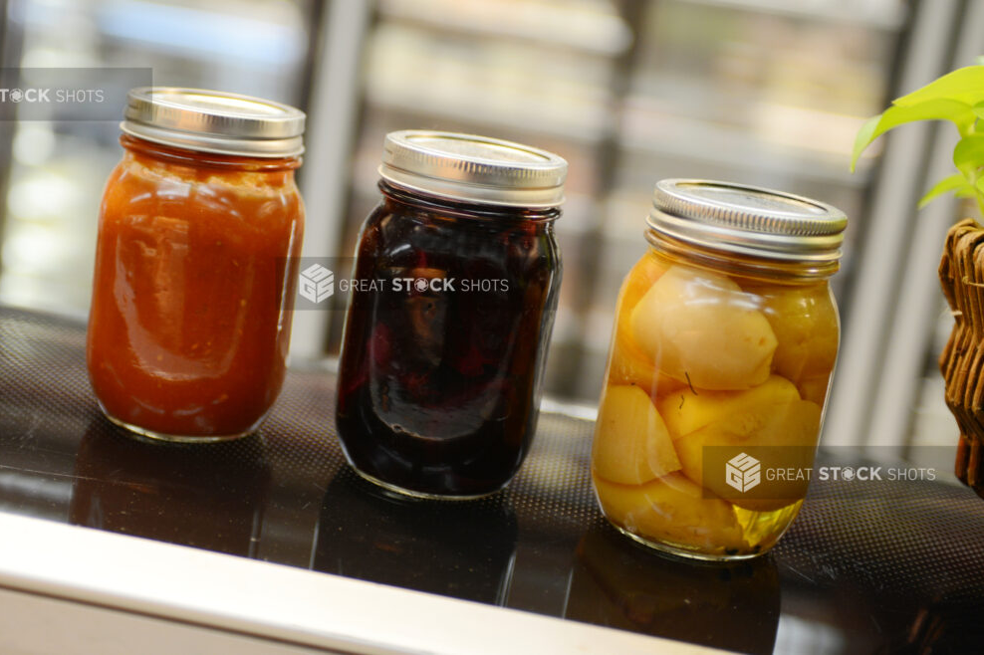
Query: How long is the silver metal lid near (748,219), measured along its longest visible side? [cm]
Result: Around 6.8cm long.
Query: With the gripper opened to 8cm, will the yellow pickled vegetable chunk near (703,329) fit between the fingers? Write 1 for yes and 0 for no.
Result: 1
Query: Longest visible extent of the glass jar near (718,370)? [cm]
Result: close to 13.3cm
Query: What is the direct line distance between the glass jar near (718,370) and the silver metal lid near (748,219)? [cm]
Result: Estimated: 5.4cm.
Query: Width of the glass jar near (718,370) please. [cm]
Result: It measures about 7.9cm.
